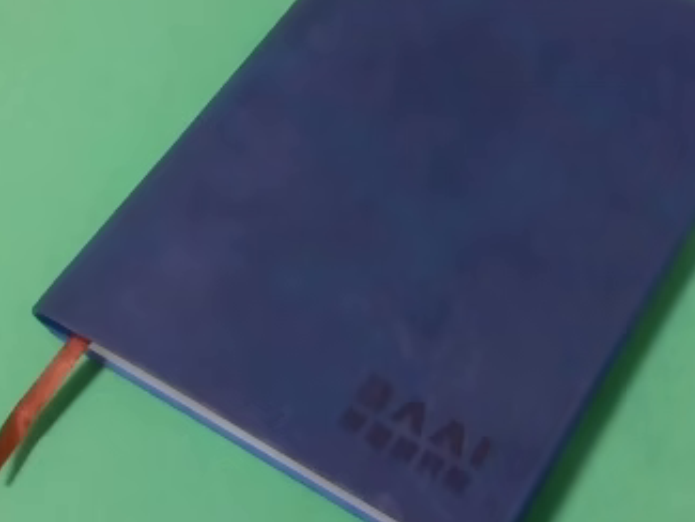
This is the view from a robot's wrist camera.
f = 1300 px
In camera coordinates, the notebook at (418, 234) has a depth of 15.6 inches.
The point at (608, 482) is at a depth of 14.4 inches.
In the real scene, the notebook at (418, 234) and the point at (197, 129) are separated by 3.2 inches, point to point.
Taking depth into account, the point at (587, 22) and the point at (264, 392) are 6.7 inches apart.
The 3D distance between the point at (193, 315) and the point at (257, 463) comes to 1.9 inches.
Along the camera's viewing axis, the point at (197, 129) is 16.5 inches out.
